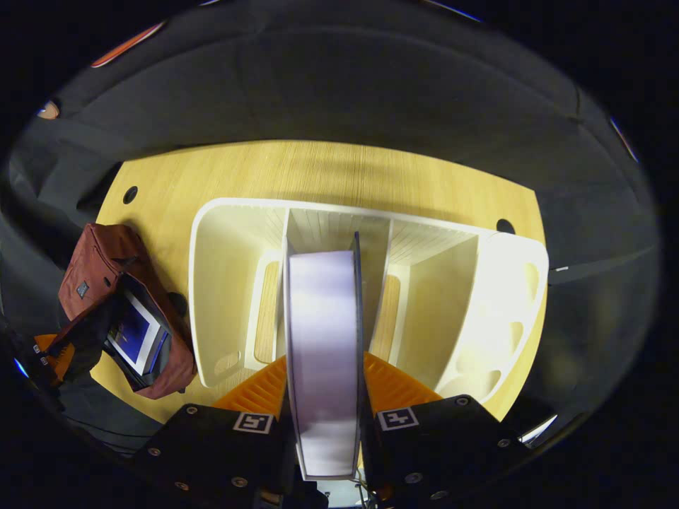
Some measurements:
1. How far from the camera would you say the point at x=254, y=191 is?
37.1 centimeters
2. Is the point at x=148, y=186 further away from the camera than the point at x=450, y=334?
yes
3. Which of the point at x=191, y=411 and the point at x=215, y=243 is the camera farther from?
the point at x=215, y=243
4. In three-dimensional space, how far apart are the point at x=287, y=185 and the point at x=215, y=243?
21.5 centimeters
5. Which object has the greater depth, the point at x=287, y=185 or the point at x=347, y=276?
the point at x=287, y=185
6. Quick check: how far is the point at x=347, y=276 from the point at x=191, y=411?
10.7 centimeters
